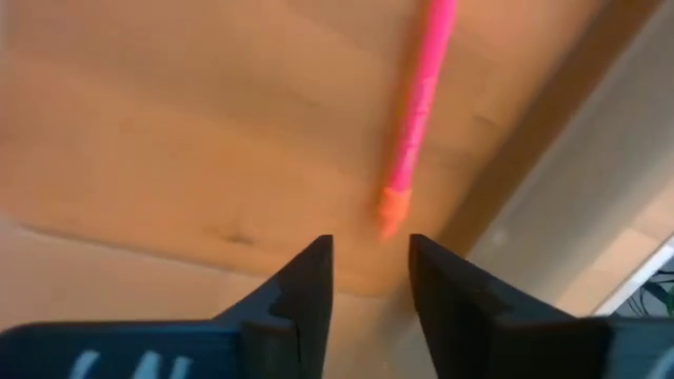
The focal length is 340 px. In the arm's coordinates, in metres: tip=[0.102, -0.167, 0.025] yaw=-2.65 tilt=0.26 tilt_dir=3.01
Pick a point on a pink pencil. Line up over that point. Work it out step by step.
Pink pencil: pixel (394, 206)
Spot straight below the gripper: (352, 195)
Gap right in the picture ≈ 0.018 m
Gap up in the picture ≈ -0.007 m
Picture right, in the arm's axes = (cos(yaw), sin(yaw)) = (cos(-2.65), sin(-2.65)) = (-0.882, -0.472)
Picture up, in the arm's axes = (-sin(yaw), cos(yaw)) = (0.472, -0.882)
Move = gap right · picture right + gap up · picture up = 0.018 · (-0.882, -0.472) + (-0.007) · (0.472, -0.882) = (-0.019, -0.002) m
Goal = tip + move = (0.102, -0.167) + (-0.019, -0.002) = (0.083, -0.169) m
Length of the move = √((-0.019)² + (-0.002)²) = 0.019 m
Lined up already (within 0.02 m)? 0.019 < 0.02, so yes
